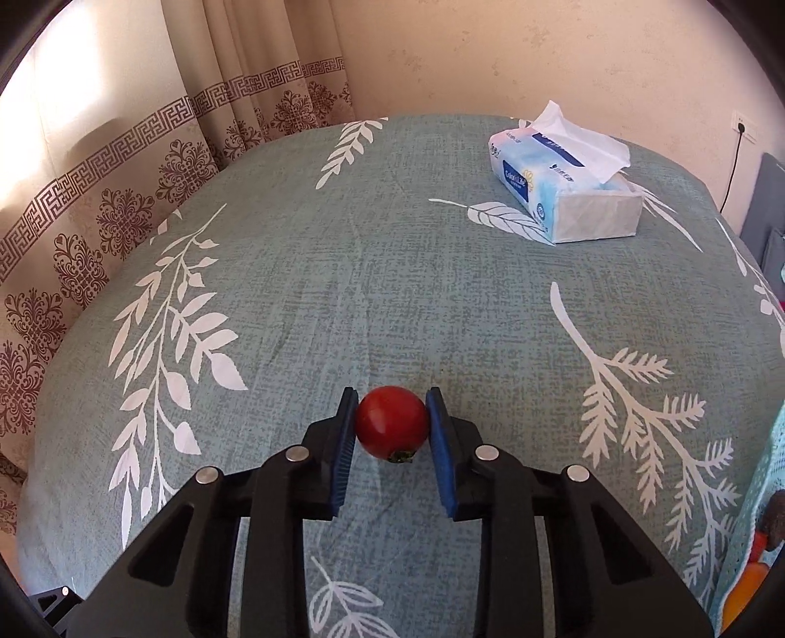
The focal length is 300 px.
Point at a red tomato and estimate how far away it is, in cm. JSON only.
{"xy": [393, 421], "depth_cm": 10.4}
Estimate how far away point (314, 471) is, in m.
0.077
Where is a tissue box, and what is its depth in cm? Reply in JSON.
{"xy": [557, 189], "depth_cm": 16.1}
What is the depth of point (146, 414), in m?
0.155
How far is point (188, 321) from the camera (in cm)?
20.4
